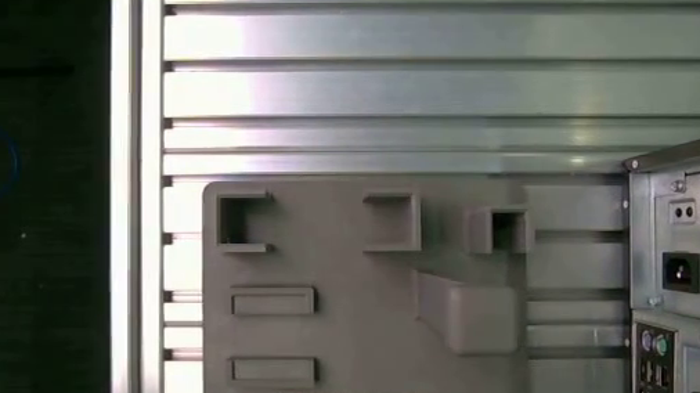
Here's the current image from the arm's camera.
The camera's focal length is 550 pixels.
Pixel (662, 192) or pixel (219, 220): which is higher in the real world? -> pixel (219, 220)
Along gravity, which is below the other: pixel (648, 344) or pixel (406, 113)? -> pixel (406, 113)
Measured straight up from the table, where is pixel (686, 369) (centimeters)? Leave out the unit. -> 6.0
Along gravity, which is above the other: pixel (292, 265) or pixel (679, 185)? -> pixel (679, 185)
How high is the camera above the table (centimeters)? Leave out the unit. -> 37.5
